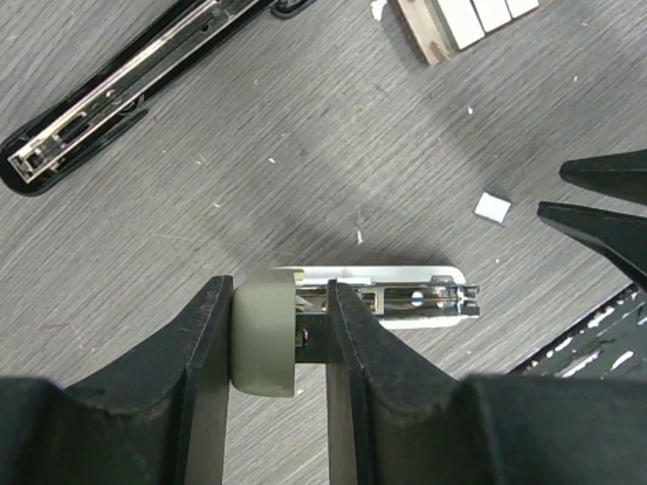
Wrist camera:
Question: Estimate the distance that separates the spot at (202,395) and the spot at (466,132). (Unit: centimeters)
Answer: 20.9

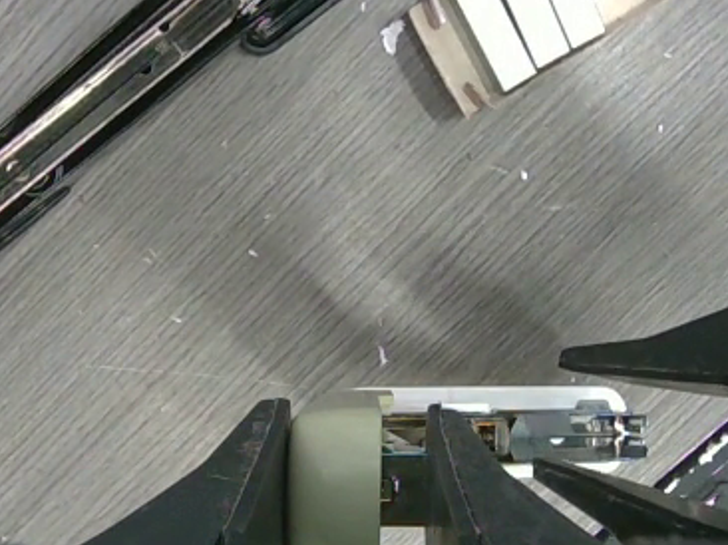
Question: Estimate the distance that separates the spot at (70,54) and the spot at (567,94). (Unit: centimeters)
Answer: 15.9

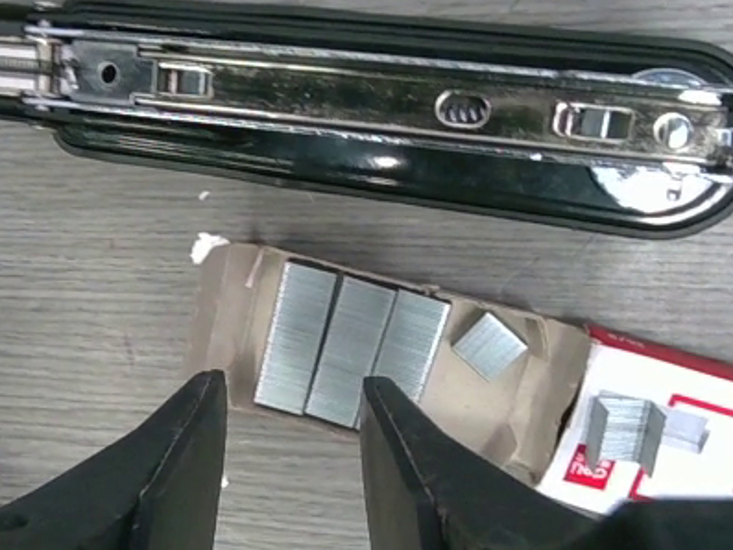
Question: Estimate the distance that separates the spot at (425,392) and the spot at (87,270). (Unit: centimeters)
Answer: 9.1

